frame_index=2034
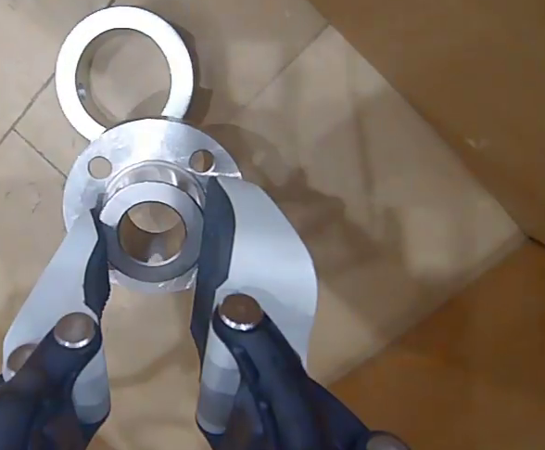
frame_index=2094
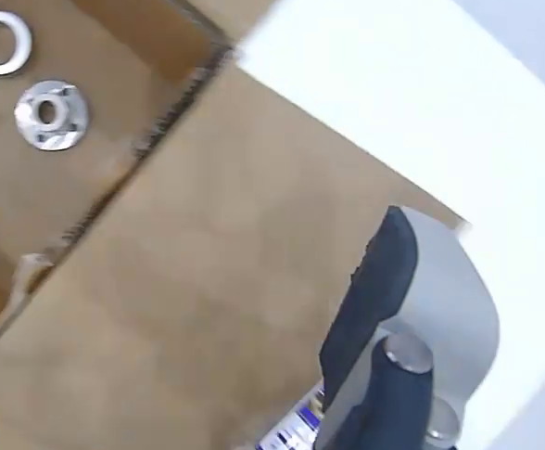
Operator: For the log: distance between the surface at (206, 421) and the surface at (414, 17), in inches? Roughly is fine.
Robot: ~14 inches.
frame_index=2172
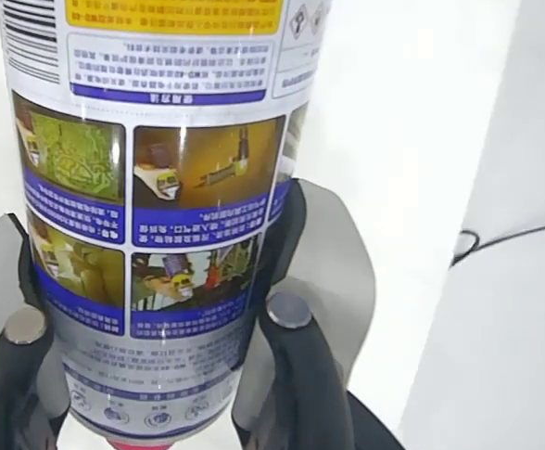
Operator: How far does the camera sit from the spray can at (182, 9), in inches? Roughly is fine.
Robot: ~2 inches.
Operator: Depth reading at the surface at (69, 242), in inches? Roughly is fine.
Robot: ~3 inches.
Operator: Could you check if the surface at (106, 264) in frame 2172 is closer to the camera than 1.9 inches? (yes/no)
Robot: No.
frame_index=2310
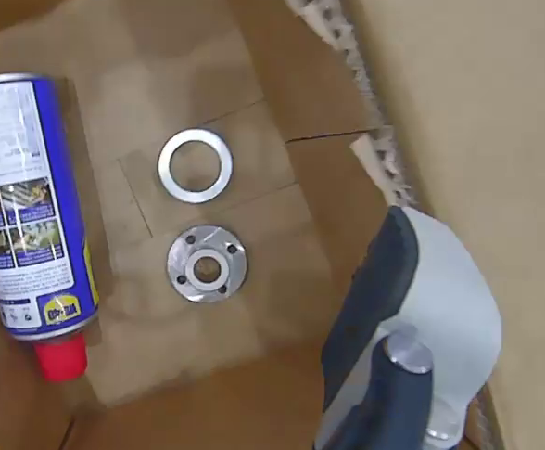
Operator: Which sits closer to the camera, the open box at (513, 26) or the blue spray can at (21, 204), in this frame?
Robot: The open box.
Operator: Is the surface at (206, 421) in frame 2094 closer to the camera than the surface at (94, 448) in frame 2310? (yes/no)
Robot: Yes.
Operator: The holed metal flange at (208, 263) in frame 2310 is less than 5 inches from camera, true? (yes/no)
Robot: No.
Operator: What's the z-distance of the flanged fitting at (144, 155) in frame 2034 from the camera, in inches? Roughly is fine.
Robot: ~5 inches.
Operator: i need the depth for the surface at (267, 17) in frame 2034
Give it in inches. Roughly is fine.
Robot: ~6 inches.
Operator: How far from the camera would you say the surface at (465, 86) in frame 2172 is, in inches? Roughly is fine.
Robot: ~10 inches.
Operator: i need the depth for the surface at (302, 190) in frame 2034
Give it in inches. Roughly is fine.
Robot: ~7 inches.
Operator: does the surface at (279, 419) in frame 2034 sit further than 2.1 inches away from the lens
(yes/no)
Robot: Yes.
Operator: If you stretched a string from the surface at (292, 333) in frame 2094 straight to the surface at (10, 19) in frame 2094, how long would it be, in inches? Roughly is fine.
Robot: ~12 inches.
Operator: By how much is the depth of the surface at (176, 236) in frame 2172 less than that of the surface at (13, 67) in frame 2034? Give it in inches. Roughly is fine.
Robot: 3 inches.
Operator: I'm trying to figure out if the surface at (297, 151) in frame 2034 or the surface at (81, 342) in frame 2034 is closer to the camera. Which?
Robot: The surface at (81, 342) in frame 2034.
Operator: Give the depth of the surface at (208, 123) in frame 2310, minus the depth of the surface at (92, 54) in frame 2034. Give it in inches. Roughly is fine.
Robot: 6 inches.
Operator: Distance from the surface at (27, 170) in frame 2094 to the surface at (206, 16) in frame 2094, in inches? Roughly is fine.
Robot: ~9 inches.
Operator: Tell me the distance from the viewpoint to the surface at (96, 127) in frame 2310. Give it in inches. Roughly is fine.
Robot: ~12 inches.
